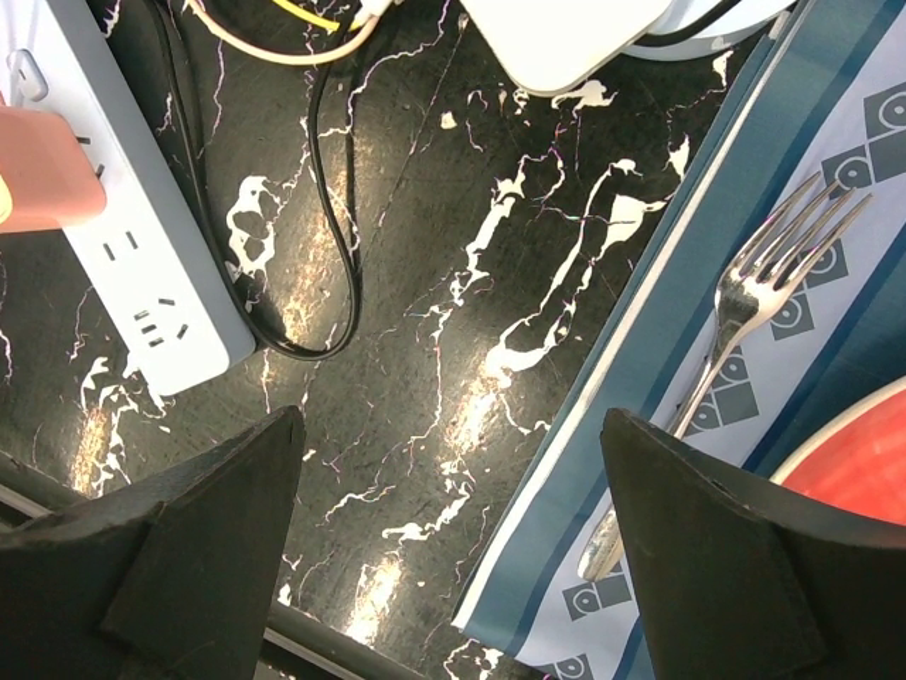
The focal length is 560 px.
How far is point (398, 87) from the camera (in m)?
0.22
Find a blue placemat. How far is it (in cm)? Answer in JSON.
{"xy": [793, 213], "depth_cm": 20.4}
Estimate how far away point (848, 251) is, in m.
0.21
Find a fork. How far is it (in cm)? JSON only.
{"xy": [743, 319], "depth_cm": 21.8}
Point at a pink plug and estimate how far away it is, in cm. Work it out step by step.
Pixel: (43, 162)
Opposite edges: (53, 114), (53, 228)
Size in pixels = 228 - 114 = 114 px
Actual size ≈ 4.4 cm
Depth = focal length * actual size / size in pixels = 560 * 4.4 / 114 = 21.6 cm
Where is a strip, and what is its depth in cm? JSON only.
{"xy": [135, 261], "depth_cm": 22.7}
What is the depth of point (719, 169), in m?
0.21
